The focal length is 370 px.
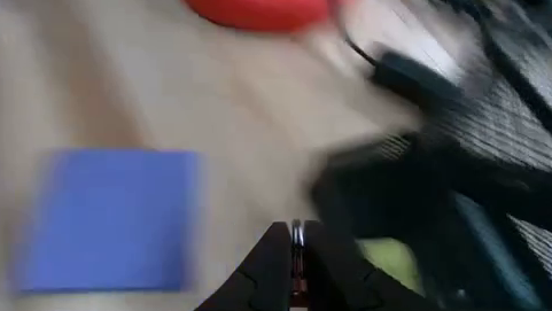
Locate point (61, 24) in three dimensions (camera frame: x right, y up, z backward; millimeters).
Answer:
(-143, 87, -246)

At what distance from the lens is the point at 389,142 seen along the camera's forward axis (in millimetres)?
220

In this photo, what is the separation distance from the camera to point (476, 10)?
301 mm

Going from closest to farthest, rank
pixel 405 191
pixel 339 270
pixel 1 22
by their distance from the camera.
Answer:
1. pixel 339 270
2. pixel 405 191
3. pixel 1 22

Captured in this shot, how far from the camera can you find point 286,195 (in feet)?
0.677

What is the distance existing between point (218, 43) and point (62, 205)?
0.474 ft

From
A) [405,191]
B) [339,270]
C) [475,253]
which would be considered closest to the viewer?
[339,270]

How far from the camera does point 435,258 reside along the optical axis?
0.193m

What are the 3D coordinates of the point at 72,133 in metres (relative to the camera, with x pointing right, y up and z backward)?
(-0.115, 0.012, -0.207)

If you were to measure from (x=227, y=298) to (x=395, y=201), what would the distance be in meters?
0.162

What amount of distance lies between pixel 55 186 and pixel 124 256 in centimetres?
5.5

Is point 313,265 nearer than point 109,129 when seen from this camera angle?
Yes

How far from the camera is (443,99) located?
0.224 meters

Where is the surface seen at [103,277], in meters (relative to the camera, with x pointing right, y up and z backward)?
(-0.080, -0.057, -0.167)

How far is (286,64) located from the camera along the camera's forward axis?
0.257 metres

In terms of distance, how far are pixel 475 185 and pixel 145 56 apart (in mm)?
215

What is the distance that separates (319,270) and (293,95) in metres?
0.180

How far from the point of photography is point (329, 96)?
247mm

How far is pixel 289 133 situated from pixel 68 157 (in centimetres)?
12.6

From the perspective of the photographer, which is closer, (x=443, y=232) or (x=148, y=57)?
(x=443, y=232)

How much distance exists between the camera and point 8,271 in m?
0.165

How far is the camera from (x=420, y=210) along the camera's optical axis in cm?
20.2

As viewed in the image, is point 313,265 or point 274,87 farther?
point 274,87
